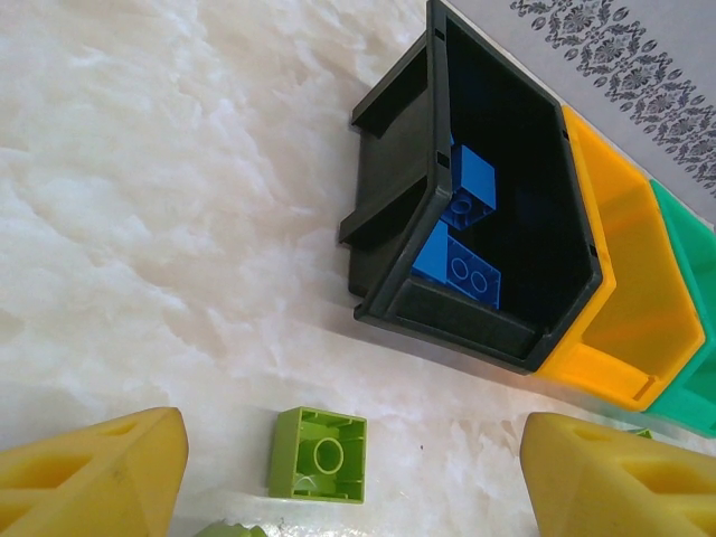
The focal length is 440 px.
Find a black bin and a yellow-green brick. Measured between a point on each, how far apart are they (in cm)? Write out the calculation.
Black bin: at (392, 190), depth ~ 21.0 cm
Yellow-green brick: at (319, 453), depth ~ 17.4 cm
Difference in the image plane ~ 11.5 cm
Depth difference = 21.0 - 17.4 = 3.6 cm
Total distance = sqrt(difference in the image plane**2 + depth difference**2) = sqrt(11.5**2 + 3.6**2) = 12.1 cm
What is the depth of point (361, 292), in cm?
22.5
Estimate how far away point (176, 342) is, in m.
0.173
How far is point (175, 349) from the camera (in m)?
0.171
